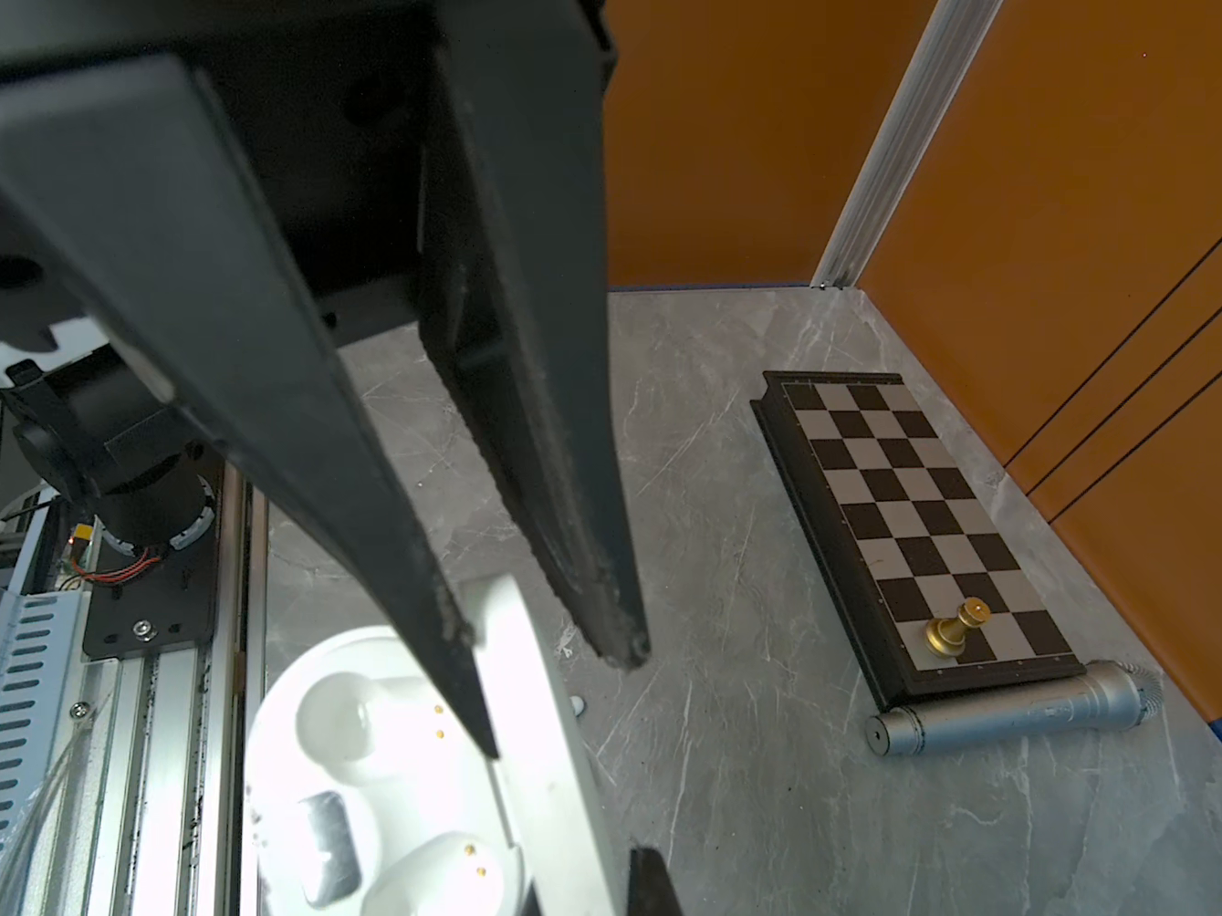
Since the white charging case at pixel x=466, y=827 won't move, the chessboard at pixel x=910, y=549 must go to the left in the image to meet it.
In distance from the camera, the chessboard at pixel x=910, y=549 compared with the white charging case at pixel x=466, y=827 is farther.
Along the image's vertical axis, the chessboard at pixel x=910, y=549 is displaced from the white charging case at pixel x=466, y=827 in this direction: up.
